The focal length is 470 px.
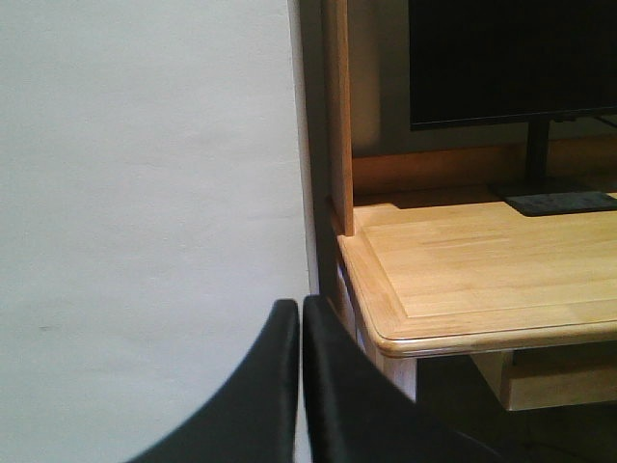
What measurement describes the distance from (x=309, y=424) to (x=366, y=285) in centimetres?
52.8

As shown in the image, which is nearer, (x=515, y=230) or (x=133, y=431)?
(x=515, y=230)

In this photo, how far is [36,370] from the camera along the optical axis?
33.29 inches

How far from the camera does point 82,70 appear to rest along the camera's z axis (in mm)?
689

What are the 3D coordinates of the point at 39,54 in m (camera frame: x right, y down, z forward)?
(-0.364, -0.219, 0.677)

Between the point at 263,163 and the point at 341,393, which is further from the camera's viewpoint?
the point at 263,163

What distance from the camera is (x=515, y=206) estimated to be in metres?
0.86

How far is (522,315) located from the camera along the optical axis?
529 millimetres

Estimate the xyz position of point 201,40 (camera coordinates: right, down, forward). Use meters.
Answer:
(-0.139, -0.242, 0.684)

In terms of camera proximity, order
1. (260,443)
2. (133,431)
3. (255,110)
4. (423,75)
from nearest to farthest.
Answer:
1. (260,443)
2. (255,110)
3. (423,75)
4. (133,431)

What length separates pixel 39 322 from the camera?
0.82m

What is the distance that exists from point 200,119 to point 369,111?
15.94 inches

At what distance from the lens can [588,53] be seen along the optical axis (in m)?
0.78

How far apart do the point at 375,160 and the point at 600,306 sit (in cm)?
53.1

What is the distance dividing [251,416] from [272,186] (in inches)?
27.37

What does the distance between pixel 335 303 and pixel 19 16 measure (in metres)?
0.70

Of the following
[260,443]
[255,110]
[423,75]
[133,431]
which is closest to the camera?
[260,443]

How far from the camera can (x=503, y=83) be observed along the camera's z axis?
79.3 cm

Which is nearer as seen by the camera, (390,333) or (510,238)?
(390,333)

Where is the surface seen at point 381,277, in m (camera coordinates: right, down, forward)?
(0.110, 0.089, 0.640)

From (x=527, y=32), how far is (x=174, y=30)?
1.788ft

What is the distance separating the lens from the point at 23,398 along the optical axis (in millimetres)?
863

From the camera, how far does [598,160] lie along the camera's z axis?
40.02 inches
